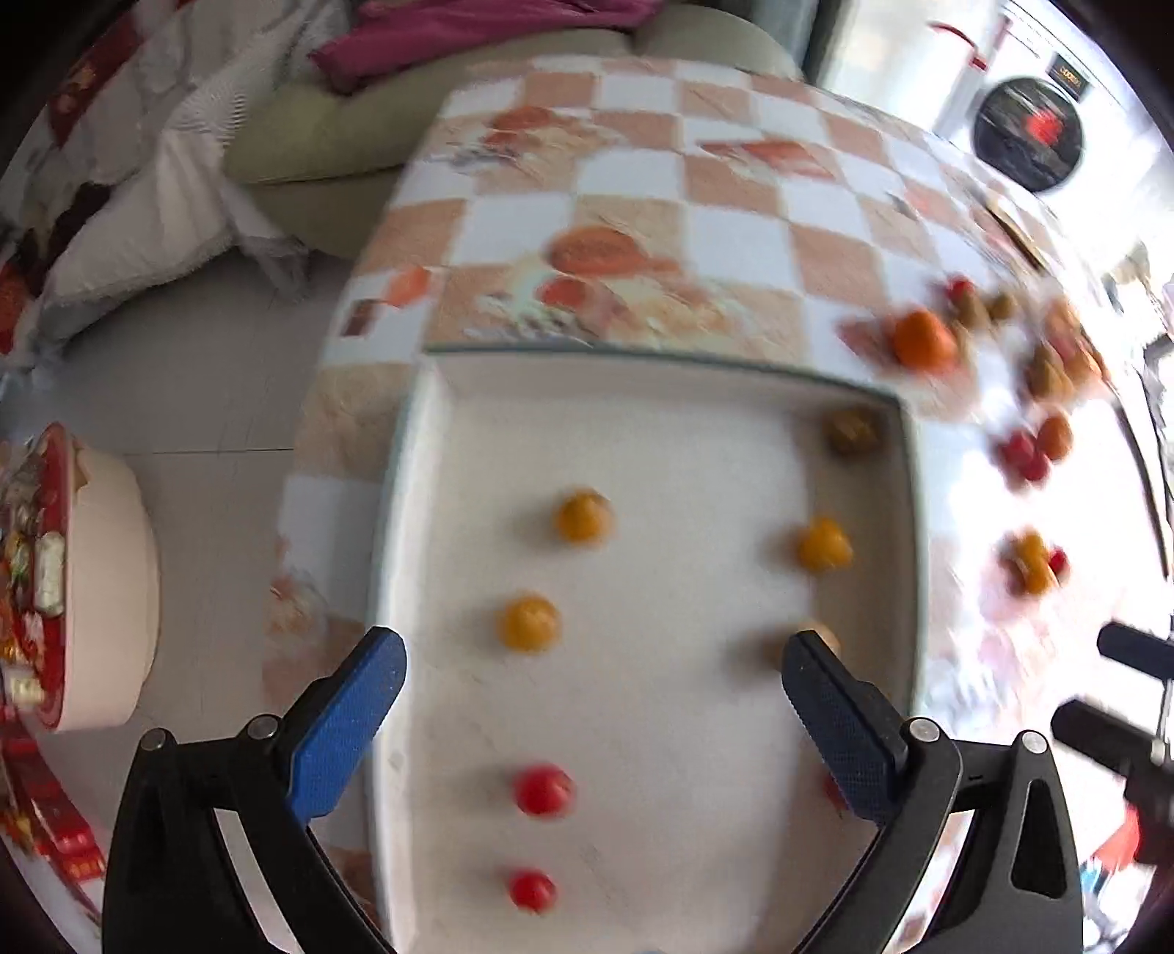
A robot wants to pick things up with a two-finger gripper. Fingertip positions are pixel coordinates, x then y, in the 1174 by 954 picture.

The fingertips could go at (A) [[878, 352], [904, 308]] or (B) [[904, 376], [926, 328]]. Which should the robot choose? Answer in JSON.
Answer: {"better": "B", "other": "slips"}

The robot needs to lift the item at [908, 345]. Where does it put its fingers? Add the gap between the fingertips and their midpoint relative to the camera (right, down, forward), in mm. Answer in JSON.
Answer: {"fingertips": [[877, 312], [952, 390]], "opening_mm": 62, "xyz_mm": [180, -82, 194]}

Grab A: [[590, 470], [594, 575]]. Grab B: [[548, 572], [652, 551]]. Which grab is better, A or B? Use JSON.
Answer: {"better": "A", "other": "slips"}

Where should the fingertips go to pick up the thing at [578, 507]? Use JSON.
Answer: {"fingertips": [[532, 533], [634, 510]]}

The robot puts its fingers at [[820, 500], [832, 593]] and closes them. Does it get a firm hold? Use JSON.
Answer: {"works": true}

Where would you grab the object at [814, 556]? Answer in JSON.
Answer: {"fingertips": [[803, 503], [828, 593]]}

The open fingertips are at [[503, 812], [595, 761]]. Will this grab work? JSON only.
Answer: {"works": true}

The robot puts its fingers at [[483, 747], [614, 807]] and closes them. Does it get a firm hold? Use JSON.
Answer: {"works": true}

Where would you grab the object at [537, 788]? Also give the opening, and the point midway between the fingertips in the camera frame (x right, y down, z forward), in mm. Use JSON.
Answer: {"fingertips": [[495, 768], [596, 799]], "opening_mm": 43, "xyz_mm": [-18, 114, 154]}

